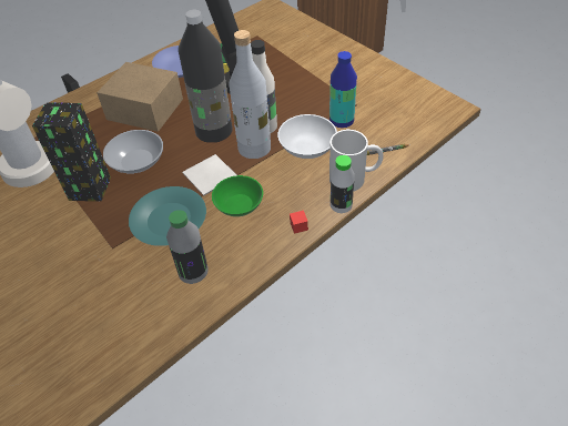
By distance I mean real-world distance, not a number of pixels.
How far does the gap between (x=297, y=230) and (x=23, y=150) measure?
601 millimetres

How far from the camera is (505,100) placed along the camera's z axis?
8.674ft

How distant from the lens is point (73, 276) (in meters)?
1.087

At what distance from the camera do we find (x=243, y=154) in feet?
4.153

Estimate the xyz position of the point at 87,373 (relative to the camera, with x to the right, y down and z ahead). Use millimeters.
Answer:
(-324, 263, 964)

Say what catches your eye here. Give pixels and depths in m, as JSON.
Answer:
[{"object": "box", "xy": [72, 151], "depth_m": 1.089}, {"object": "bottle", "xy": [342, 185], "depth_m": 1.090}, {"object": "cube", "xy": [298, 222], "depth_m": 1.108}]

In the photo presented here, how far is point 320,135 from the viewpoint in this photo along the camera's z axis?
1.291m

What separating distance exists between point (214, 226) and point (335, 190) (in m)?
0.257

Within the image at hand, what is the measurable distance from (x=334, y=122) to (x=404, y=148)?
0.177 m

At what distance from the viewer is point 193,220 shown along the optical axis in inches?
45.19

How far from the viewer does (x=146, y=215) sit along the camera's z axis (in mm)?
1164

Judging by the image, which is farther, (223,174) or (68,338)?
(223,174)

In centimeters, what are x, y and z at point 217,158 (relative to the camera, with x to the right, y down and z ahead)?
(-14.8, -12.5, 126.5)

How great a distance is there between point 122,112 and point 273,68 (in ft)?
1.357

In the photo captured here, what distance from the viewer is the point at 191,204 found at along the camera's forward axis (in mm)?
1174

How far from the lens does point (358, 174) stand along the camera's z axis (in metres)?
1.158
